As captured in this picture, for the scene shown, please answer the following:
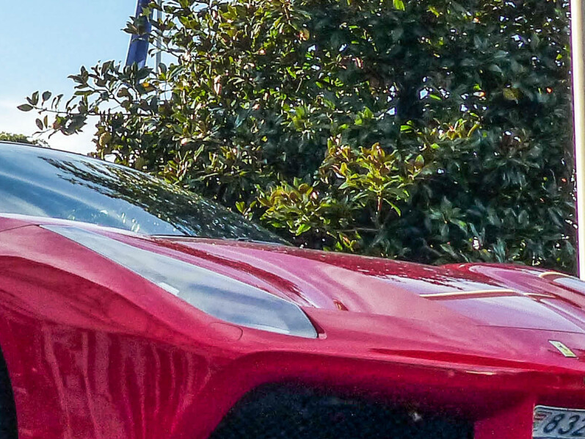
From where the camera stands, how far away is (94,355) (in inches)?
147

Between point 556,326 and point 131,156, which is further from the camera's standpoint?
point 131,156

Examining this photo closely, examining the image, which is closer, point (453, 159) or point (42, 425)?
point (42, 425)

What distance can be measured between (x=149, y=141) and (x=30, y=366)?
6.25m

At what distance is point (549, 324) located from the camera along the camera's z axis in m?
4.23

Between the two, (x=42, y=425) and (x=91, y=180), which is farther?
(x=91, y=180)

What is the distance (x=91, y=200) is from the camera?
4.95 m

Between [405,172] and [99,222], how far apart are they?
13.9 feet

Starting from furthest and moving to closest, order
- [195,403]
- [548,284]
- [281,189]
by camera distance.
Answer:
[281,189] > [548,284] > [195,403]

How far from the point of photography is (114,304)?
3.76 meters

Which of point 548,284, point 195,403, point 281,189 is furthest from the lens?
point 281,189

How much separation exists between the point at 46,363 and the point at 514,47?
6.27 metres

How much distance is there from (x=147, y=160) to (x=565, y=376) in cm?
628

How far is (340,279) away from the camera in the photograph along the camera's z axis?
13.5ft

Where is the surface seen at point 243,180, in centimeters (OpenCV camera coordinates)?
(-26, -20, 945)

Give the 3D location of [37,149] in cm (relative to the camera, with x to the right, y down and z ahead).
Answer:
(-78, -21, 542)

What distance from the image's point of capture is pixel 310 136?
9196mm

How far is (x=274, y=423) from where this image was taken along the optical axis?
3.74 metres

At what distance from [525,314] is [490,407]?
40cm

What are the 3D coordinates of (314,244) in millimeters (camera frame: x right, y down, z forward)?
(109, 125, 9197)

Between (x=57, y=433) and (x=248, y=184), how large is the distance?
5742 millimetres

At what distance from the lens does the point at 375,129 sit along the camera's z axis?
359 inches

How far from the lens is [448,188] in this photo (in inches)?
360
